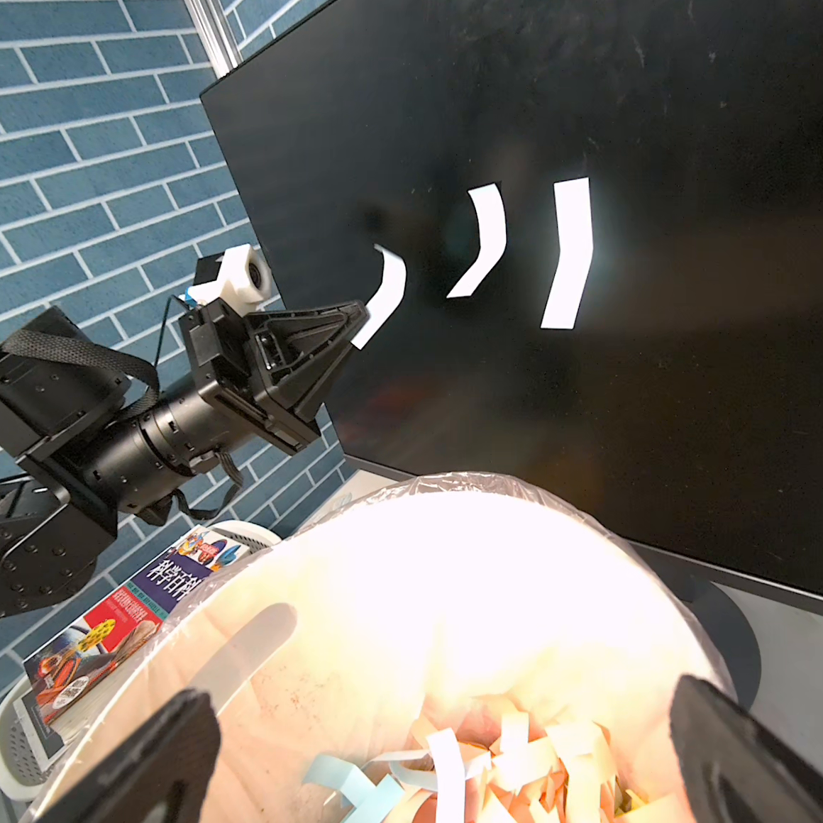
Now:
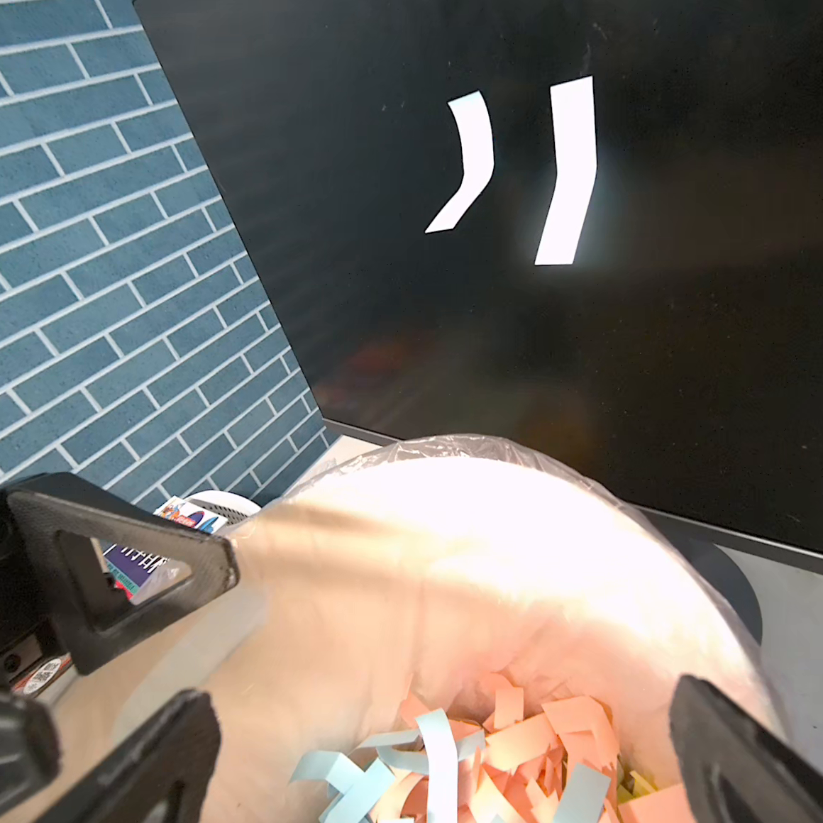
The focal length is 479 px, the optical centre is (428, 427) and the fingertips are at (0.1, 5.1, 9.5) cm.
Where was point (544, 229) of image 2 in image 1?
[549, 298]
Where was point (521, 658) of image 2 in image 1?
[526, 683]
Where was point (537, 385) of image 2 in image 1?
[543, 430]
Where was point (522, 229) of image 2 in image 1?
[530, 297]
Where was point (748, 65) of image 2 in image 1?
[732, 163]
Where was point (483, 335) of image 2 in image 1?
[494, 384]
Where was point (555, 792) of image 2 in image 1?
[556, 810]
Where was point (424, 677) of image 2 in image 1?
[435, 700]
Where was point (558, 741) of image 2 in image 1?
[560, 763]
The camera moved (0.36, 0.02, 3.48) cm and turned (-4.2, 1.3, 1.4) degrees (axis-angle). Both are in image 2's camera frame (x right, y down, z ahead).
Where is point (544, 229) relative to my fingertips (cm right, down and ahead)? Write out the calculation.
Same point in image 1: (549, 298)
Lens distortion: small, but non-square pixels can throw off triangulation
Estimated depth ≈ 25.4 cm
Right of the camera ≈ 6.2 cm
Down from the camera ≈ -9.8 cm
From the fingertips = (right, down, depth) - fingertips = (6.2, -9.8, 25.4) - (0.1, 5.1, 9.5) = (6.1, -14.9, 15.9) cm
Between the fingers? no
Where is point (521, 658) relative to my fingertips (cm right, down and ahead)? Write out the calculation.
Same point in image 1: (526, 683)
Lens distortion: small, but non-square pixels can throw off triangulation
Estimated depth ≈ 29.9 cm
Right of the camera ≈ 5.8 cm
Down from the camera ≈ 13.4 cm
From the fingertips = (right, down, depth) - fingertips = (5.8, 13.4, 29.9) - (0.1, 5.1, 9.5) = (5.7, 8.3, 20.4) cm
Between the fingers? no
